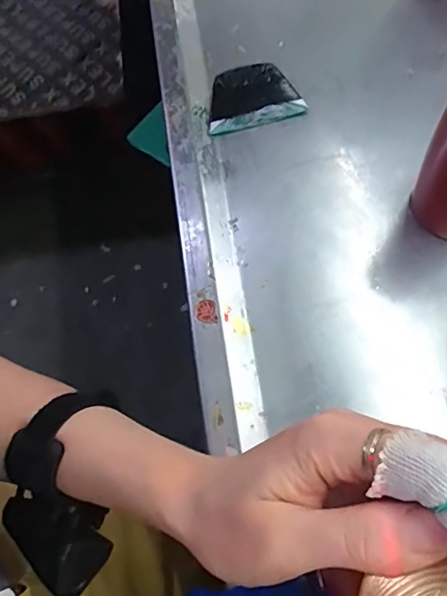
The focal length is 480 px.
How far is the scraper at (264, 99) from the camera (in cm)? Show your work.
Opposite edges: (208, 129), (307, 105)
True size ≈ 9.5 cm
Size in the image = √((307 - 208)² + (129 - 105)²) = 102 px
Distance = focal length × true size / size in the image = 480 × 9.5 / 102 = 44.7 cm
